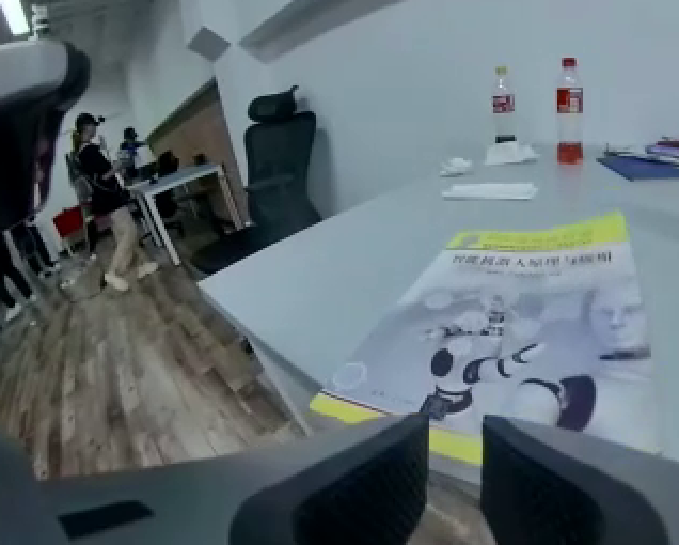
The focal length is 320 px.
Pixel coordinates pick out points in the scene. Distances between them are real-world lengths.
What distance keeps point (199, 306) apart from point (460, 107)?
6.642 ft

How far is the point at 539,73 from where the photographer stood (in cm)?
77.7

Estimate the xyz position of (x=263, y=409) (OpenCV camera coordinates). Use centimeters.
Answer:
(-32.0, 54.0, 130.4)

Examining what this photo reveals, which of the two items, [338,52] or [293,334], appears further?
[338,52]

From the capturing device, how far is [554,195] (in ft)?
1.478

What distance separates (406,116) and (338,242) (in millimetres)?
1047

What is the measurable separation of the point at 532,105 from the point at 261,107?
1.478 metres

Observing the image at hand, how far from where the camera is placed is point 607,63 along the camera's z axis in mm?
599

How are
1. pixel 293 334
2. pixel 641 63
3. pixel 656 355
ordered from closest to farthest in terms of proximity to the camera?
1. pixel 656 355
2. pixel 293 334
3. pixel 641 63

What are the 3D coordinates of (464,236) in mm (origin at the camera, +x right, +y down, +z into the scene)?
(157, -47, 391)

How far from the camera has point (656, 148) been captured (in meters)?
0.516

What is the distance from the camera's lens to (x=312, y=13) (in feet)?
4.688

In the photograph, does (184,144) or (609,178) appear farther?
(184,144)

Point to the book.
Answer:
(522, 319)

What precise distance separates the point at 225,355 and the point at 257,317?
1477 millimetres

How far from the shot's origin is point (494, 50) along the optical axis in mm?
858

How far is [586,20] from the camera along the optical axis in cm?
58.9

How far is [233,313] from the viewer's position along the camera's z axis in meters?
0.385
